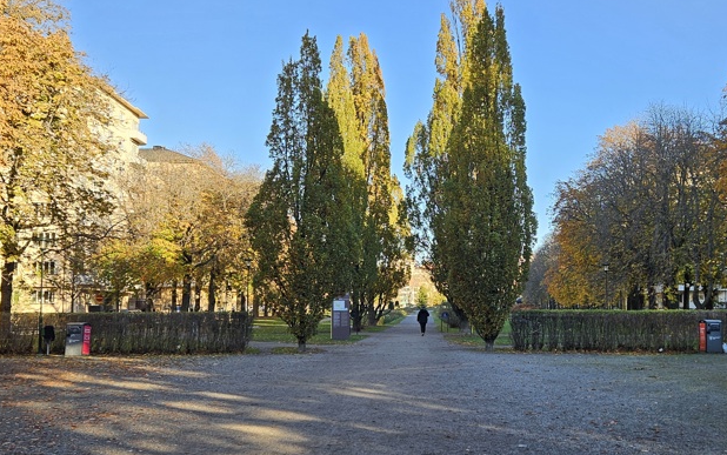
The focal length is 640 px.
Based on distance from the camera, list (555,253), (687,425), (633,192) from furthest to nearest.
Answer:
(555,253) → (633,192) → (687,425)

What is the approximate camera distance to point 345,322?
1224 inches

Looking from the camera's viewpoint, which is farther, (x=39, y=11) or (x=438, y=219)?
(x=438, y=219)

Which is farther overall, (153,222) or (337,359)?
(153,222)

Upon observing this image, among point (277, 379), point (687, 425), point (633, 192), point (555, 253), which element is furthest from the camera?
point (555, 253)

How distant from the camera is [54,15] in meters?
24.6

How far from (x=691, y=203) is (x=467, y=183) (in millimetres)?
13466

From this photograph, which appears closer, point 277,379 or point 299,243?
point 277,379

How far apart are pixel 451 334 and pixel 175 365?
894 inches

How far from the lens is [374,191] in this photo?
43.1m

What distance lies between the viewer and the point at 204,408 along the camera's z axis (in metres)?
10.3

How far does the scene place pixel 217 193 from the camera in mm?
39253

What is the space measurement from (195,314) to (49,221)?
7.08m

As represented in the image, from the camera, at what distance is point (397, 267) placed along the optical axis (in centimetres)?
4659

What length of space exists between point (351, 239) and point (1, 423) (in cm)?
1959

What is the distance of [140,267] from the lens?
35.8 m

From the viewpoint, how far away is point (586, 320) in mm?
22867

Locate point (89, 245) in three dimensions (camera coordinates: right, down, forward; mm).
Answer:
(-10579, 736, 26141)

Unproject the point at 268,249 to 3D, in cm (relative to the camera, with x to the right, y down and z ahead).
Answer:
(-346, 86, 2419)

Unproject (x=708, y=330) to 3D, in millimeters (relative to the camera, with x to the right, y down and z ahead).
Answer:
(12315, 3677, 21441)

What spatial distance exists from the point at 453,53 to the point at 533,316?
20.2 metres

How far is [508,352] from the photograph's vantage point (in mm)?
22892

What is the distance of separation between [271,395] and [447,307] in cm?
4403
